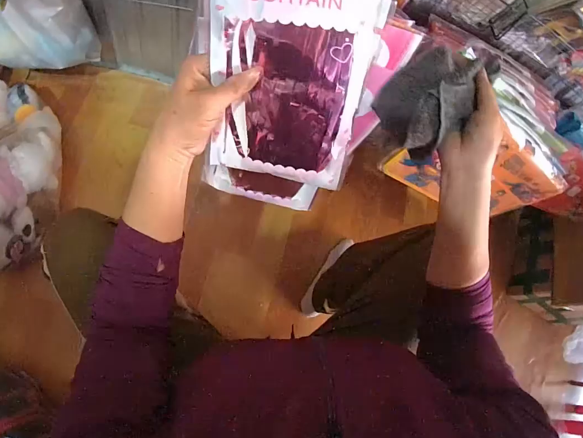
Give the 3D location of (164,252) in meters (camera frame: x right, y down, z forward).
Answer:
(-0.121, 0.033, 0.312)

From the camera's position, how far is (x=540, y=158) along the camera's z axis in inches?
19.44

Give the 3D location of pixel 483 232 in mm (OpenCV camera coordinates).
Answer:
(208, 18, 328)

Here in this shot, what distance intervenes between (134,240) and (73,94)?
793 mm

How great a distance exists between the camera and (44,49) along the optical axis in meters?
0.552

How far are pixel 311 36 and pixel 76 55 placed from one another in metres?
0.684

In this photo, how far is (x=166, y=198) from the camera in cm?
30.4

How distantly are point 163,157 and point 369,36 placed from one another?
0.210 m

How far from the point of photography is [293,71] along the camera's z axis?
270 millimetres

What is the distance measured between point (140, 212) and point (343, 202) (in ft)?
2.372

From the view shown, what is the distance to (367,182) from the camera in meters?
1.012

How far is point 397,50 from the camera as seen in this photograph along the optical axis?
1.408 feet

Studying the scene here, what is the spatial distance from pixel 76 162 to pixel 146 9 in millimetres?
468

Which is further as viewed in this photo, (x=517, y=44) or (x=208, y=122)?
(x=517, y=44)

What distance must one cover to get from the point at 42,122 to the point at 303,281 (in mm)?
760

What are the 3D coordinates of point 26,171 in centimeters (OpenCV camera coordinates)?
(-57.0, -9.3, 57.0)

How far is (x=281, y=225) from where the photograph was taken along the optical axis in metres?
0.876

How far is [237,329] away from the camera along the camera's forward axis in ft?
2.505

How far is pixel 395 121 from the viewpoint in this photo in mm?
312
